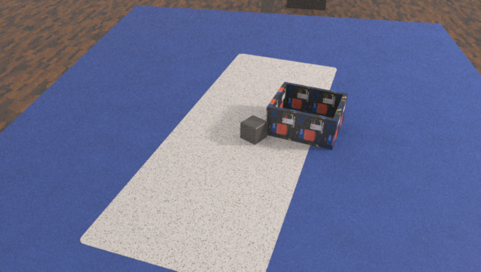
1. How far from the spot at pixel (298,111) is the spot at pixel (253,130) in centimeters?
Around 8.5 cm.
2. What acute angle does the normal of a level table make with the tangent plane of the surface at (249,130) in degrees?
Around 1 deg.
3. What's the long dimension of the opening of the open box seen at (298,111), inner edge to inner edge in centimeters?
Around 10.9 cm.
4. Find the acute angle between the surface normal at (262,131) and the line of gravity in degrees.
Around 90 deg.
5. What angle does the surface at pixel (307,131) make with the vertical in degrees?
Around 0 deg.
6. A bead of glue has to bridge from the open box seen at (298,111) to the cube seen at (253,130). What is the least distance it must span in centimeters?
Around 0.5 cm.
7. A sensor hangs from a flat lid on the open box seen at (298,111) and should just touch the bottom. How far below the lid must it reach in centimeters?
Around 5.1 cm.
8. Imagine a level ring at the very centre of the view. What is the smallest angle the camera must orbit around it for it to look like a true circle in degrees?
Around 57 deg.
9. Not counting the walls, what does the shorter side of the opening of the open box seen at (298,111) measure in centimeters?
Around 9.4 cm.
